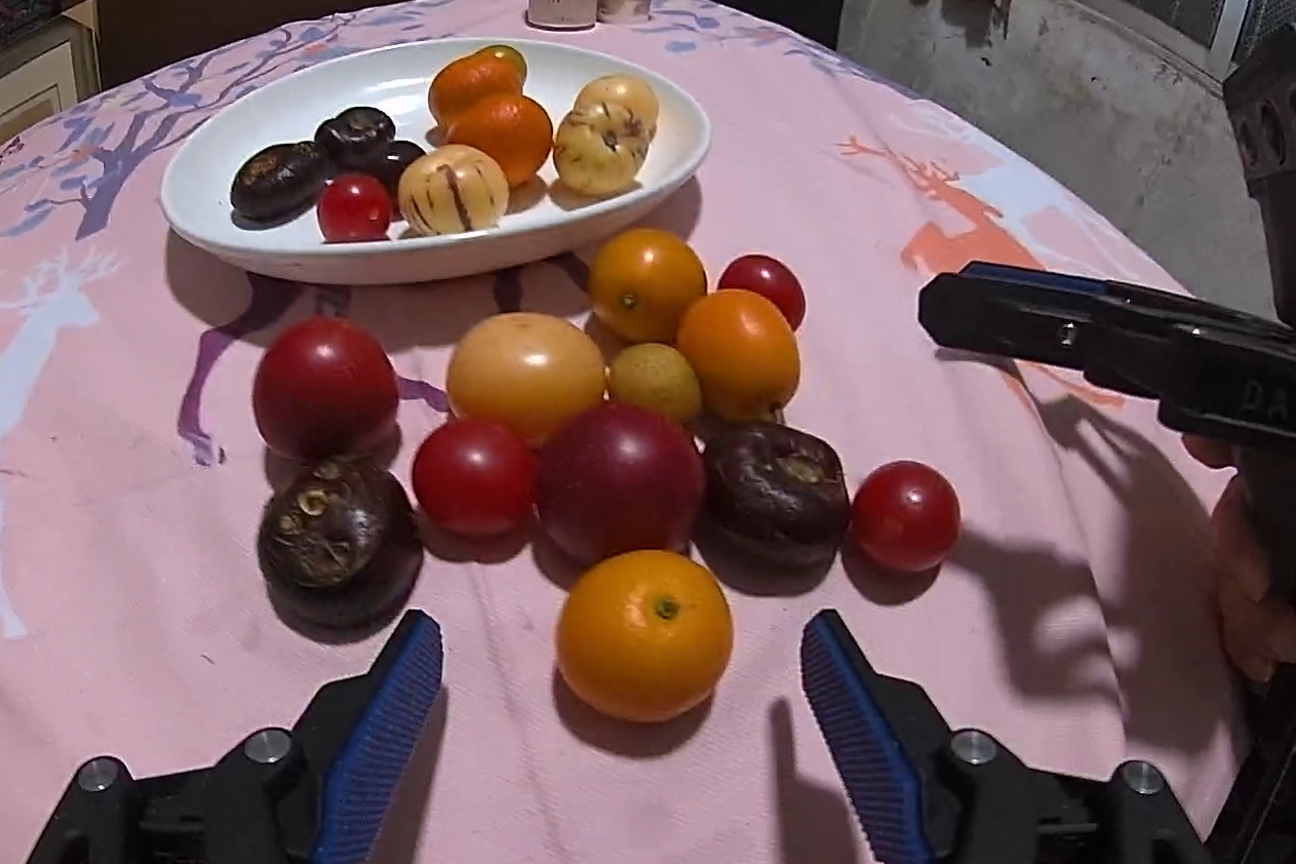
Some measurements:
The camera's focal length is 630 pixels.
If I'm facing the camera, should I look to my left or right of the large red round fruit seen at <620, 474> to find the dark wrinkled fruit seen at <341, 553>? Right
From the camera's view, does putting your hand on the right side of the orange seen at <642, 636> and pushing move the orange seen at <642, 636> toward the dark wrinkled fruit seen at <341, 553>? Yes
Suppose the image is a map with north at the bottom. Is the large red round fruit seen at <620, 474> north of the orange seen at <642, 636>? No
